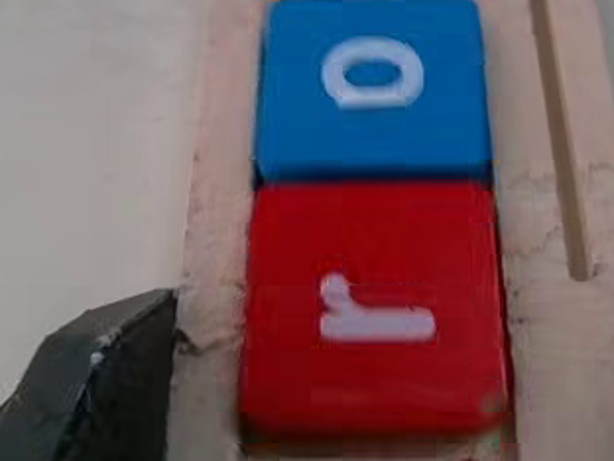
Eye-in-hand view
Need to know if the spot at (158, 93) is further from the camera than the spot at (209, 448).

Yep.

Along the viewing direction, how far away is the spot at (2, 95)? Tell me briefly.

That's 0.123 metres.

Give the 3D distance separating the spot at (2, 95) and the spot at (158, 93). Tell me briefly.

roughly 0.025 metres

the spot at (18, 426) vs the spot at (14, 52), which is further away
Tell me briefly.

Looks like the spot at (14, 52).

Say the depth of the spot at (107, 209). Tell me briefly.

The camera is 0.112 metres from the spot at (107, 209).

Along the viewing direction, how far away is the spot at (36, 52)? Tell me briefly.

That's 0.127 metres.

